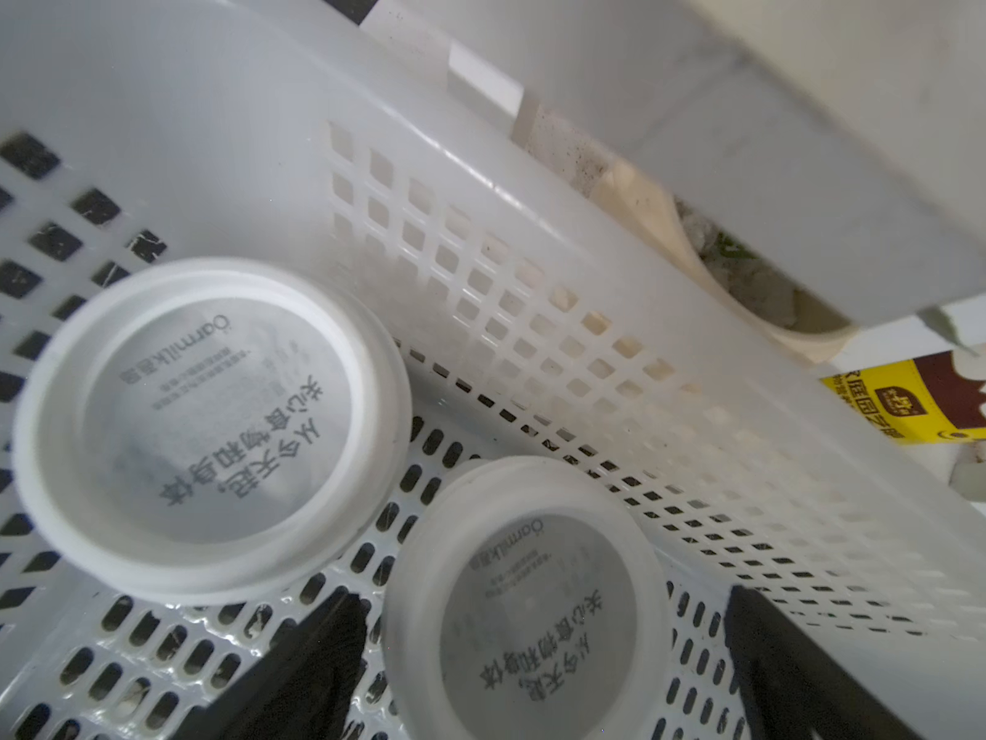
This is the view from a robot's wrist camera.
- Is the basket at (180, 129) on the left or right of the gripper as seen in the photo? Use a full sentence.
- In this image, the basket sits on the gripper's left.
- How much farther forward along the tool axis is the basket than the fingertips in centimeters? Use a full sentence.
- The approach depth from the fingertips to the basket is about 5.6 cm.
- How far does the arm still need to advance before the fingertips are even with the yellow bottle in centimeters? Use a full sentence.
- The approach depth from the fingertips to the yellow bottle is about 7.8 cm.
- How far left/right must the TCP travel to sit in line with the yellow bottle in centimeters? Use a full sentence.
- The TCP must translate sideways to align with the yellow bottle, by 15.6 cm to the right.
- Estimate the vertical offset, in the gripper frame, from the end-effector axis to the yellow bottle. (in centimeters) Use a full sentence.
- The gripper's vertical error to the yellow bottle, expressed in its own frame, is 0.9 cm up.
